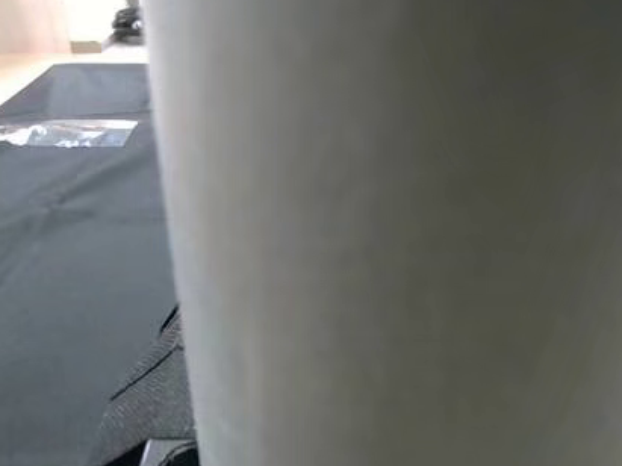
Measured in 3D, the distance from the spot at (301, 226) to the leg at pixel (472, 185) is 1.4 centimetres.
Measured in 3D, the distance from the spot at (395, 226) to the spot at (177, 410) is 3.8 centimetres.
Measured in 3D, the distance from the spot at (112, 279) to the spot at (62, 227) is 7.1 centimetres.
